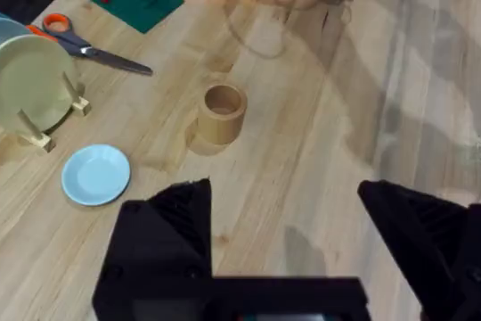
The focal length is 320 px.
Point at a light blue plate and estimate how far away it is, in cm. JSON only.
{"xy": [96, 166], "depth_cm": 39.6}
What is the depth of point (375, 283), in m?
0.356
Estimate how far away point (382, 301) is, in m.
0.348
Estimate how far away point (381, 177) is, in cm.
41.4
